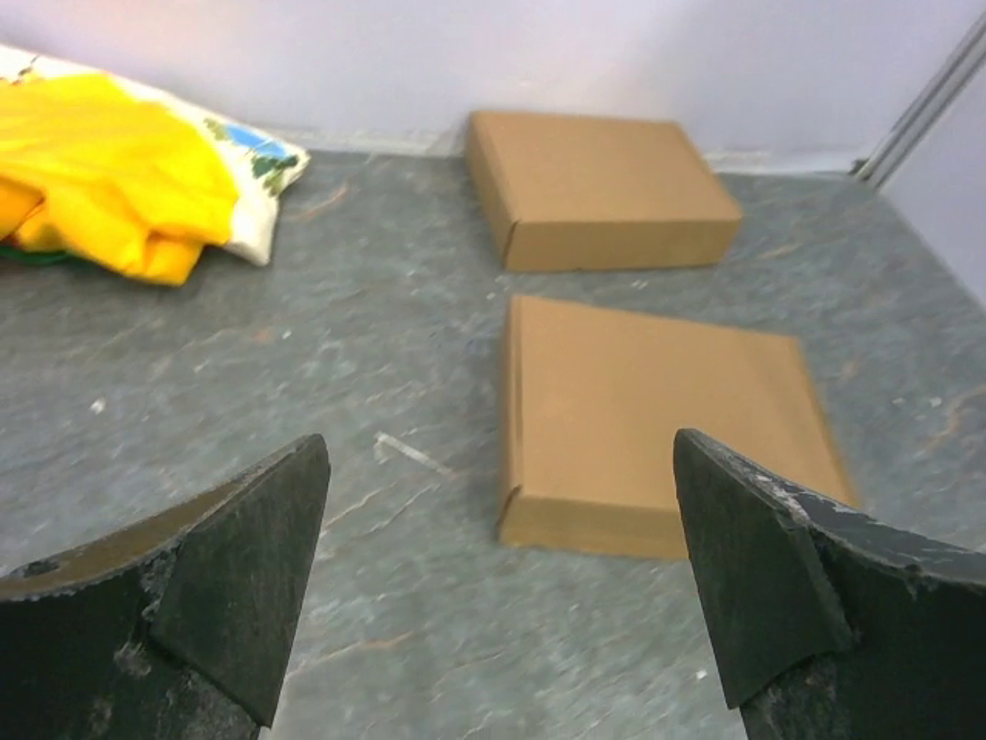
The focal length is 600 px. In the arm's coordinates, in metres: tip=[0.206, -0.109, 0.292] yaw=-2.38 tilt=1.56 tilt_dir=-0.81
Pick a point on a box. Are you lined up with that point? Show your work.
Box: pixel (604, 384)
Where the gripper would land if lowered straight down: (399, 688)
Offset right in the picture ≈ 0.128 m
Offset up in the picture ≈ 0.200 m
Picture right, in the arm's axes = (cos(yaw), sin(yaw)) = (cos(-2.38), sin(-2.38)) = (-0.724, -0.690)
Picture up, in the arm's axes = (-sin(yaw), cos(yaw)) = (0.690, -0.724)
Move = offset right × picture right + offset up × picture up = 0.128 × (-0.724, -0.690) + 0.200 × (0.690, -0.724) = (0.045, -0.233) m
Target = tip + move = (0.206, -0.109) + (0.045, -0.233) = (0.251, -0.342) m
Length of the move = √(0.045² + (-0.233)²) = 0.237 m
Lined up (within 0.02 m)? 0.237 ≥ 0.02, so no
